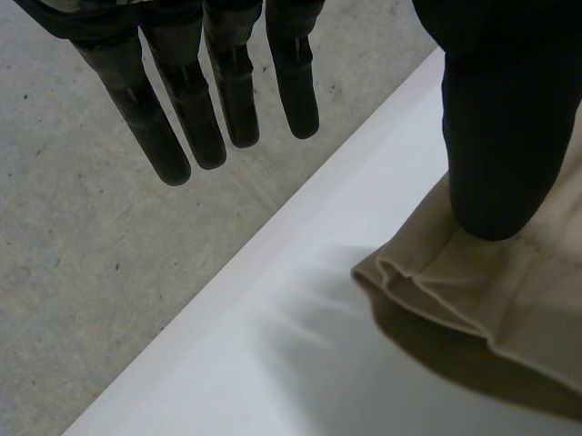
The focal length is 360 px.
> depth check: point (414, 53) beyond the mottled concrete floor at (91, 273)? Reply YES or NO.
YES
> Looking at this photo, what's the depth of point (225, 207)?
50.9 cm
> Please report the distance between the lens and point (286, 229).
43.9 cm
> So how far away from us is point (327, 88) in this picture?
57.9 cm
